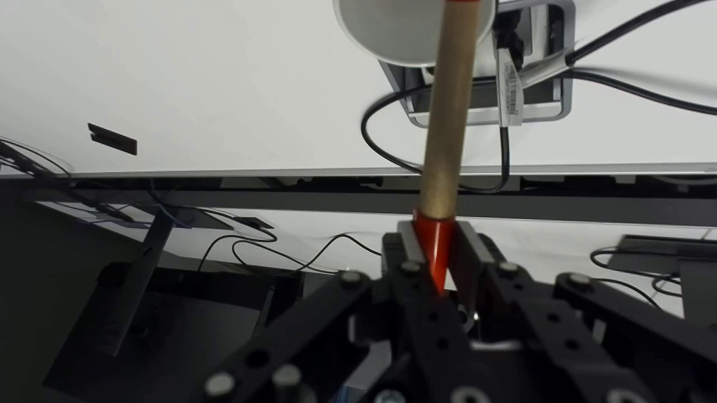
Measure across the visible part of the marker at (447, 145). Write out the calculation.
True span ≈ 1.4 cm
Opposite edges: (425, 142), (462, 147)
Span in the image = √((462 − 425)² + (147 − 142)²) = 37 px
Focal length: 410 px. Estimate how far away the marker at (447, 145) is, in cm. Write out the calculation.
Distance = focal length × true span ÷ span in the image = 410 × 1.4 ÷ 37 = 15.5 cm
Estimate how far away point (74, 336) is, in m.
1.106
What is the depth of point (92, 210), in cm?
127.4
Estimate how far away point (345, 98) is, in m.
0.462
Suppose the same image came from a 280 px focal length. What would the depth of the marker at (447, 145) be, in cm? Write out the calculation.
Distance = focal length × true span ÷ span in the image = 280 × 1.4 ÷ 37 = 10.6 cm
